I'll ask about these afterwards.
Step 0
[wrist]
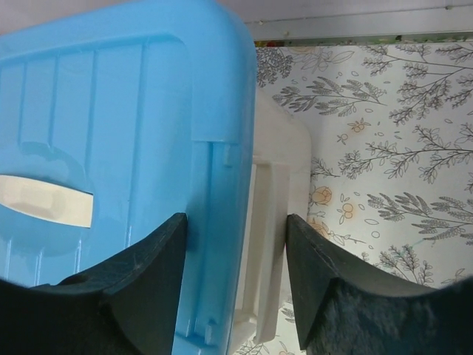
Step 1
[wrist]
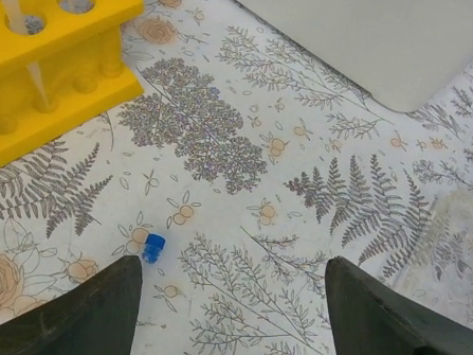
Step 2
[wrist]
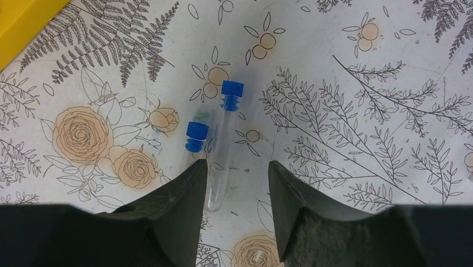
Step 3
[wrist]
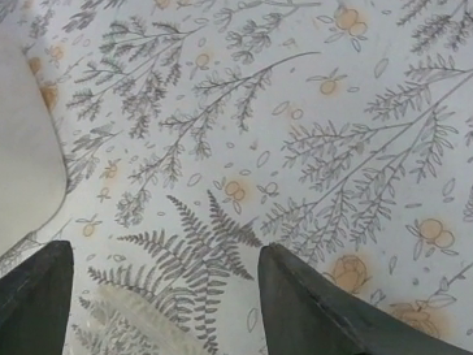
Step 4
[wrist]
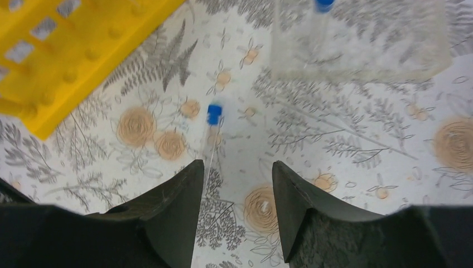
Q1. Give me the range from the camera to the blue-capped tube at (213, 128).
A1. 22.7 centimeters

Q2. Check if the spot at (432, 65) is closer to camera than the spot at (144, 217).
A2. No

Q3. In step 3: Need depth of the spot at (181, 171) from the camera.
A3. 35.0 centimeters

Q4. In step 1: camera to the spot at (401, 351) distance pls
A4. 8.1 centimeters

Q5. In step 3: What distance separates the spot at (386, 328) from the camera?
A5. 9.4 centimeters

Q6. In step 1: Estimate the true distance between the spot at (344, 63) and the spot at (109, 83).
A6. 19.8 centimeters

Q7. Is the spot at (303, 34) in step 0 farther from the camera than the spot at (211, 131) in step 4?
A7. Yes

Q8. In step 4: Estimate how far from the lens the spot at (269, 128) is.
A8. 22.1 centimeters

